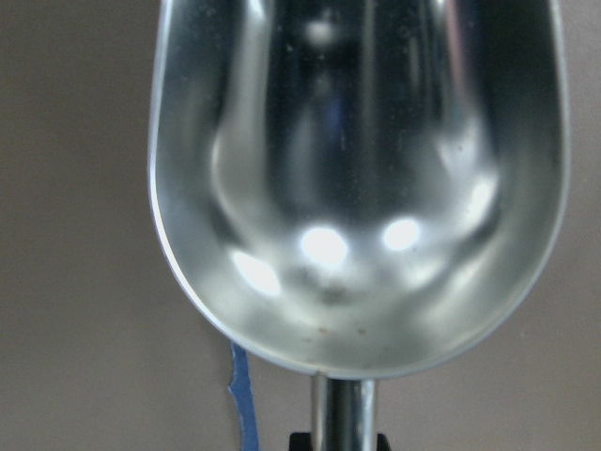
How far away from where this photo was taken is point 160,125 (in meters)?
0.118

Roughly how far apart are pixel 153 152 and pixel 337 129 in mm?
51

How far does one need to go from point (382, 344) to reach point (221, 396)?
104 mm

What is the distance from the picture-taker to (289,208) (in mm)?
122

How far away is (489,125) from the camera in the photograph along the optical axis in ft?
0.415

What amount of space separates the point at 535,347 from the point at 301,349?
0.132 metres

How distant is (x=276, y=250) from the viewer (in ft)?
0.396

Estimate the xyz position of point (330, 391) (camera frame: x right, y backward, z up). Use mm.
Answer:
(7, -106, -41)

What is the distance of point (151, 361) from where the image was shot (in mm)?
178

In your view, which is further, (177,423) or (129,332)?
(177,423)

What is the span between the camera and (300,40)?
12.1 cm

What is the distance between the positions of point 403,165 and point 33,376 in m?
0.168

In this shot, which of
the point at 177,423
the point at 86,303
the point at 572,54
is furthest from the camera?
the point at 177,423

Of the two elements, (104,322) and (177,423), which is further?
(177,423)

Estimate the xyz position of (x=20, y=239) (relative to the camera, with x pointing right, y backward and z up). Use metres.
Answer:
(-0.099, -0.153, -0.005)

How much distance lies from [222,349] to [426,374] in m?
0.090

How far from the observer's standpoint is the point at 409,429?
20.3cm

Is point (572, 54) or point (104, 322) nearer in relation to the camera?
point (572, 54)

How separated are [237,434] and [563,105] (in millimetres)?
183

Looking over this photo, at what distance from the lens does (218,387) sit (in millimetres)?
185

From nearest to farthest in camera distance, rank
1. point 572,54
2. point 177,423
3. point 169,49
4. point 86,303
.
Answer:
point 169,49 → point 572,54 → point 86,303 → point 177,423

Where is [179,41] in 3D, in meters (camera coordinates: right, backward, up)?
(-0.033, -0.117, 0.049)

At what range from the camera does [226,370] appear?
18.2cm
